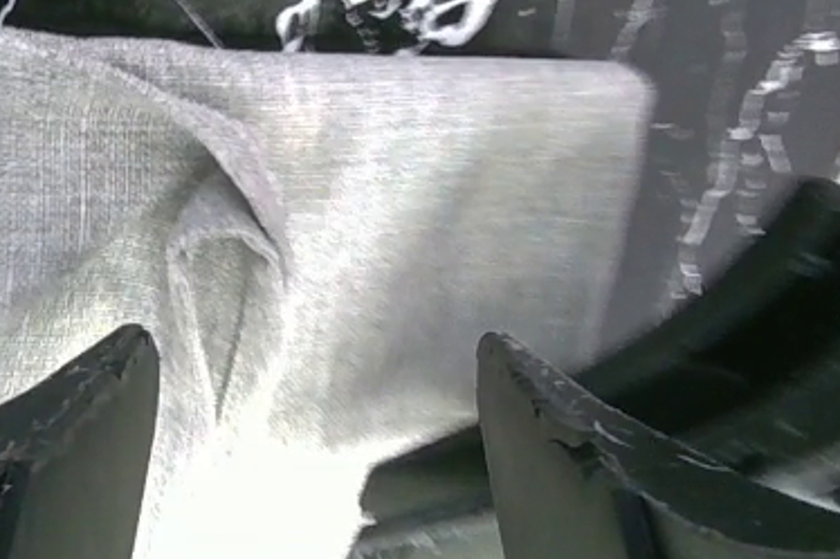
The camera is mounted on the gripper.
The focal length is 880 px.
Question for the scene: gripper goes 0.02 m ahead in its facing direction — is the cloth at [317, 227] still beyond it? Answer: Yes.
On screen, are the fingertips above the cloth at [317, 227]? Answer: No.
